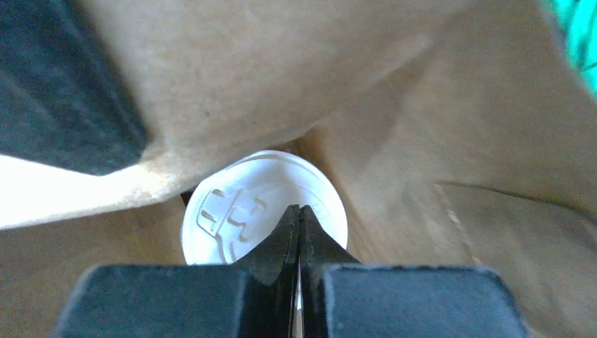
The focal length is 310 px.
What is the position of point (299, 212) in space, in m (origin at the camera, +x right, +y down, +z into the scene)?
(-0.001, 0.017, 0.132)

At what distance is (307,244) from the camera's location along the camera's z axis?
0.307 ft

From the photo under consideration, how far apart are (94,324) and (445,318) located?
1.38 inches

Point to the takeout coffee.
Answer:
(235,212)

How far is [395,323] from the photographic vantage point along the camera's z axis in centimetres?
3.0

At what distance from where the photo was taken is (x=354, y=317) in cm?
3.0

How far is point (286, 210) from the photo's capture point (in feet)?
0.433

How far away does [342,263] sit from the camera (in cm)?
8.0

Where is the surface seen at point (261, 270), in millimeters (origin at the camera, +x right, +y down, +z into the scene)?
(-10, 23, 73)

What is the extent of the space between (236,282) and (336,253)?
57mm

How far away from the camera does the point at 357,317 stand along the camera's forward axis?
0.099 ft

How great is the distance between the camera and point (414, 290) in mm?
32

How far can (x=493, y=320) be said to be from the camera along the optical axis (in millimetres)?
30

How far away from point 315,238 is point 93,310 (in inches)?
2.88
